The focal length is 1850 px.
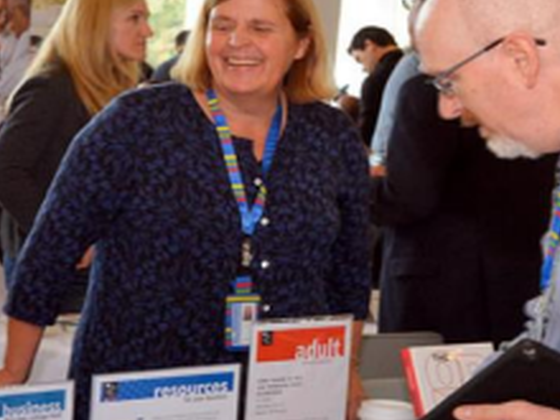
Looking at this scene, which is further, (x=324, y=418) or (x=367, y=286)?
(x=367, y=286)

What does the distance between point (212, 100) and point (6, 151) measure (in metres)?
1.09

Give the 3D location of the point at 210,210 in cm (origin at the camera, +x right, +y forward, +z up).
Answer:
(-11, 283, 0)

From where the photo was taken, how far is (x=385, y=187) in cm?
407

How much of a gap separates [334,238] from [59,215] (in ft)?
1.50

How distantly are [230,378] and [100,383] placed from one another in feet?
0.68

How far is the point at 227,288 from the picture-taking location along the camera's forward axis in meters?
2.86

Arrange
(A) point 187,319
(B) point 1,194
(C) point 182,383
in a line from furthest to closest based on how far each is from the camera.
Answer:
(B) point 1,194, (A) point 187,319, (C) point 182,383

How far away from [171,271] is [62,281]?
188 millimetres

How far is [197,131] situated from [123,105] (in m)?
0.12

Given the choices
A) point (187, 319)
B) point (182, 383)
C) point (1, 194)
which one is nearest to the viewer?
point (182, 383)

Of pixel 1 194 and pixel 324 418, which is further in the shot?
pixel 1 194

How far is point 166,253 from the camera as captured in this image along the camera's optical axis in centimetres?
284

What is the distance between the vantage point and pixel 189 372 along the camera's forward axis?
2193mm

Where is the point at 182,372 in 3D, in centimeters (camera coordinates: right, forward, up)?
(-12, 219, -19)

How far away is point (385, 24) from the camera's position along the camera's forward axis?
16.9 meters

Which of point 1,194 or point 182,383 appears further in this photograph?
point 1,194

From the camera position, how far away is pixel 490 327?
415cm

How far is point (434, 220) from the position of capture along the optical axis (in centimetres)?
413

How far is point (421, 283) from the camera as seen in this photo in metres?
4.18

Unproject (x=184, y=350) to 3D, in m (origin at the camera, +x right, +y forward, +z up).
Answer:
(-0.15, 2.86, -0.22)

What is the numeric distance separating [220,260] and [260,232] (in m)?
0.08

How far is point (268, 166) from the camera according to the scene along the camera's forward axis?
2.92 metres
